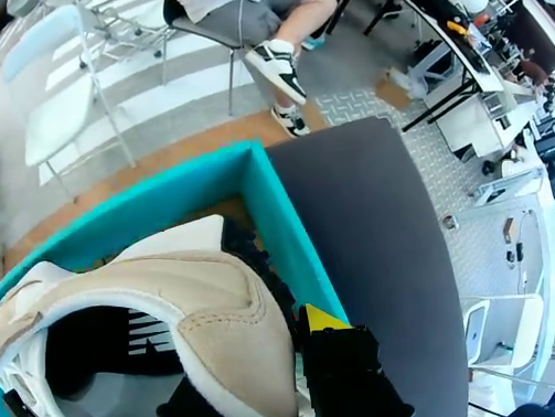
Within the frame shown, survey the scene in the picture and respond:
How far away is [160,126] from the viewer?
1.063 m

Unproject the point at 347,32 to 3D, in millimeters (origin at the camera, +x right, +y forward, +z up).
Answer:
(595, 1569, 1587)

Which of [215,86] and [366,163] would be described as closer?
[366,163]

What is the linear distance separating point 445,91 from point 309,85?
117.7cm

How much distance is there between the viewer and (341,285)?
1.024 ft

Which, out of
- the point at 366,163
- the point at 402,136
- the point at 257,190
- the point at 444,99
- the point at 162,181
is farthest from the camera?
the point at 402,136

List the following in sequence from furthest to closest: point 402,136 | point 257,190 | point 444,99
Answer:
point 402,136, point 444,99, point 257,190

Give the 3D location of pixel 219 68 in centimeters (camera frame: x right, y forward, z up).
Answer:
(-36.1, 120.2, 85.3)

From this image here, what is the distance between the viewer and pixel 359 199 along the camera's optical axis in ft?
1.135

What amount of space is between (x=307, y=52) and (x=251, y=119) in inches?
30.08

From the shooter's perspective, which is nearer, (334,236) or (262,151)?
(262,151)

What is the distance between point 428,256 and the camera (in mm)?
355

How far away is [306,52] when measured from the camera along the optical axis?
137.6cm

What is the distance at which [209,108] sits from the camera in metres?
1.136

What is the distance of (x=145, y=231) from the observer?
0.237 meters

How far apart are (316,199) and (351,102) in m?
1.297

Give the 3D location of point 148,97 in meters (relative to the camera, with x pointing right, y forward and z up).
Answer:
(-0.745, 1.080, 0.646)

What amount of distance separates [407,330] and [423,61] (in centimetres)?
202.4

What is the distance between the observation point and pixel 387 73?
125.9cm

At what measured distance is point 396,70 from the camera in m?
1.250

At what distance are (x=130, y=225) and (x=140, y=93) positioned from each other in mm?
1309

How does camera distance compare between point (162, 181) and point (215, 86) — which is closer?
point (162, 181)

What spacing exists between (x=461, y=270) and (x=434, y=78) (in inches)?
71.53
